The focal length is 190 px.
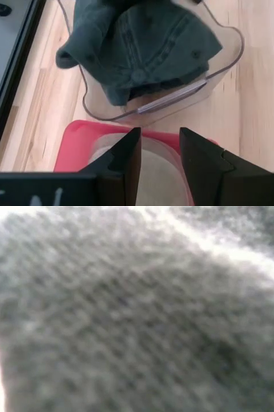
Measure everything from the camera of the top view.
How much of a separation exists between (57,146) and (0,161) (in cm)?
11.1

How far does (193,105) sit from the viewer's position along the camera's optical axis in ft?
0.89

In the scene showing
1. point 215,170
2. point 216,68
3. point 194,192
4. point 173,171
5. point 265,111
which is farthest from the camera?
point 216,68

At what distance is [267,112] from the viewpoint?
0.796ft

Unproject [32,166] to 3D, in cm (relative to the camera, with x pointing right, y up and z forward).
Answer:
(-16.9, -10.3, 30.4)

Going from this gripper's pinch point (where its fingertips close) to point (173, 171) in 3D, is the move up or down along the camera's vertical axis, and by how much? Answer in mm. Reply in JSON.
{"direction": "down", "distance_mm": 52}

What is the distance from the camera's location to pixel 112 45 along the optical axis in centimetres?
18.1

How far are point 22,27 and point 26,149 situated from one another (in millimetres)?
250

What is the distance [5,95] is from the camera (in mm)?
343

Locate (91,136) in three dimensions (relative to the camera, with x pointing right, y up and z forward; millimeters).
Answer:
(-71, -51, 287)

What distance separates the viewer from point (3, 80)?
35.1cm

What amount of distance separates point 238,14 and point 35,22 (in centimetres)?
40.0

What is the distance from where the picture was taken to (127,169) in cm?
6.3

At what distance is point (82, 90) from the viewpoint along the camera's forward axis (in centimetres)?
32.5

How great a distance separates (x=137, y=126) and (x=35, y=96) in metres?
0.20

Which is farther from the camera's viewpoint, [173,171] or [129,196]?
[173,171]

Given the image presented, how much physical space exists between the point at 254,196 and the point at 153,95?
0.816 feet

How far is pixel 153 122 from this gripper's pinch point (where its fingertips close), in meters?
0.17

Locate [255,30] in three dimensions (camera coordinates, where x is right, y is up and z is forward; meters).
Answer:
(0.187, 0.114, 0.282)

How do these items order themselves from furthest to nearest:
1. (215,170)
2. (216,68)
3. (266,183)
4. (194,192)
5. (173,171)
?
(216,68)
(173,171)
(194,192)
(215,170)
(266,183)

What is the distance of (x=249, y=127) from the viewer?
243 millimetres

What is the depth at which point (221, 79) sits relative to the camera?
10.68 inches

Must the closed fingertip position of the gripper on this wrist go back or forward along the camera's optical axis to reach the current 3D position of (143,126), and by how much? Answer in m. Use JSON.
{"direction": "forward", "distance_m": 0.171}

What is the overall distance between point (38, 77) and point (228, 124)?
13.39 inches

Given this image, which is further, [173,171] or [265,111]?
[265,111]

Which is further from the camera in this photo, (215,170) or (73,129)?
(73,129)

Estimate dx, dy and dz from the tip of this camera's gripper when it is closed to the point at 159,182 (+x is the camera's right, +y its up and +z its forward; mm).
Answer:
(9, -60, 77)
